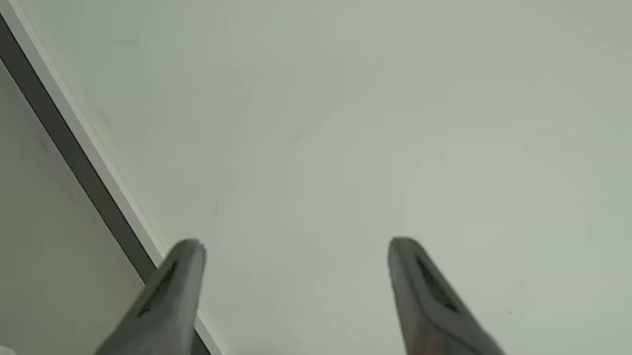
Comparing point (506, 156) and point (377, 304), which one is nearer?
point (506, 156)

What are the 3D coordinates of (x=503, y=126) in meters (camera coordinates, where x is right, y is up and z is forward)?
(0.256, 0.068, 0.648)

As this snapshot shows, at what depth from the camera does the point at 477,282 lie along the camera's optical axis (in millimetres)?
750

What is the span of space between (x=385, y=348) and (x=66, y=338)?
0.539 meters

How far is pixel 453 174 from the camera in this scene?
2.229ft

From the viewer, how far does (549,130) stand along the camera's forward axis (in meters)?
0.644

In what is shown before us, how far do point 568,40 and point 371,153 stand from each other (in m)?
0.282

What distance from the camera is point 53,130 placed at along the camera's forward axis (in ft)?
2.265

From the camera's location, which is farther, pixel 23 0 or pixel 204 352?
pixel 204 352

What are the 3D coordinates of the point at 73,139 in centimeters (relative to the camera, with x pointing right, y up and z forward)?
(-37.9, 6.1, 69.3)

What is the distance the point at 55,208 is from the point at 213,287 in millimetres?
294

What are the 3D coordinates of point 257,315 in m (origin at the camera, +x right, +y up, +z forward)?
(-0.106, -0.254, 0.818)

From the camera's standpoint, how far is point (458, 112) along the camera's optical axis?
0.643 m

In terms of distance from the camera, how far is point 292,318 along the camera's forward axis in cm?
81.3

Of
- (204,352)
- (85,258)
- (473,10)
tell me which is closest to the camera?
(473,10)

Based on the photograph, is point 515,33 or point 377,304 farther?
point 377,304

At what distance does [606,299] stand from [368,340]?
1.296ft

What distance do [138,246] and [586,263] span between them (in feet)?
2.413

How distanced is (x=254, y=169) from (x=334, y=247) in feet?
0.607

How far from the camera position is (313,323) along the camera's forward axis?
814mm

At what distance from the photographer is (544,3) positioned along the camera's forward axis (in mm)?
582

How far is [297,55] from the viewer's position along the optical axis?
24.69 inches

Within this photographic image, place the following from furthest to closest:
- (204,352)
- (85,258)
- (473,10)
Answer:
(204,352), (85,258), (473,10)
